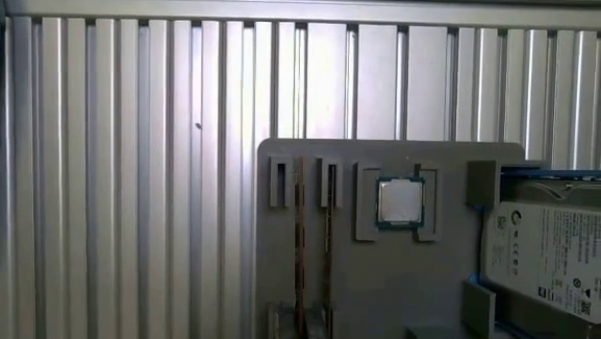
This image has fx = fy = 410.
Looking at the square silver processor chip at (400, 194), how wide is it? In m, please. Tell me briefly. About 0.033 m.
